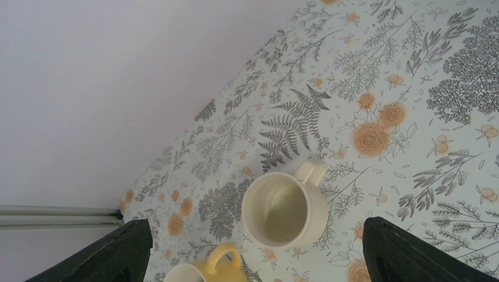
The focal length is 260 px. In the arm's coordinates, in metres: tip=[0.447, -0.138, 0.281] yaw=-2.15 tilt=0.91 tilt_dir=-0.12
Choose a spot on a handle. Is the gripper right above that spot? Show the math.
Handle: pixel (224, 248)
Going straight down, the gripper lands at: (363, 231)
Offset right in the image ≈ -0.149 m
Offset up in the image ≈ -0.017 m
Image right, in the arm's axes = (cos(yaw), sin(yaw)) = (cos(-2.15), sin(-2.15)) = (-0.547, -0.837)
Image up, in the arm's axes = (-sin(yaw), cos(yaw)) = (0.837, -0.547)
Move = offset right × image right + offset up × image up = -0.149 × (-0.547, -0.837) + (-0.017) × (0.837, -0.547) = (0.067, 0.134) m
Goal = tip + move = (0.447, -0.138) + (0.067, 0.134) = (0.514, -0.004) m
Length of the move = √(0.067² + 0.134²) = 0.150 m
Lined up (within 0.02 m)? 0.150 ≥ 0.02, so no
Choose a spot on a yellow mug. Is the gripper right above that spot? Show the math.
Yellow mug: pixel (210, 270)
Going straight down, the gripper lands at: (363, 231)
Offset right in the image ≈ -0.166 m
Offset up in the image ≈ -0.043 m
Image right, in the arm's axes = (cos(yaw), sin(yaw)) = (cos(-2.15), sin(-2.15)) = (-0.547, -0.837)
Image up, in the arm's axes = (-sin(yaw), cos(yaw)) = (0.837, -0.547)
Move = offset right × image right + offset up × image up = -0.166 × (-0.547, -0.837) + (-0.043) × (0.837, -0.547) = (0.055, 0.162) m
Goal = tip + move = (0.447, -0.138) + (0.055, 0.162) = (0.502, 0.024) m
Length of the move = √(0.055² + 0.162²) = 0.171 m
Lined up (within 0.02 m)? 0.171 ≥ 0.02, so no
